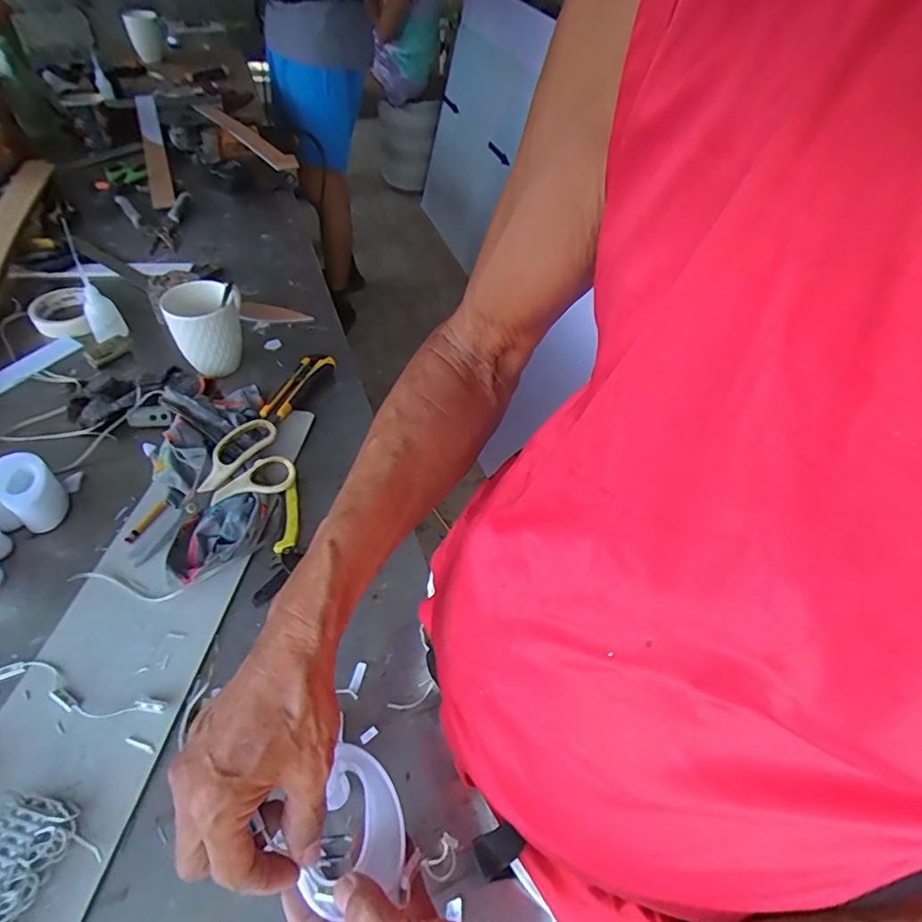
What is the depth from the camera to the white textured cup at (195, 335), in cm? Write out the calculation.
Edge pixels: (205, 280), (205, 377)
Physical size across the view ≈ 12.7 cm
Apparent size = 377 - 280 = 97 px
Focal length ≈ 540 px
Distance = focal length × physical size / apparent size = 540 × 12.7 / 97 = 70.7 cm
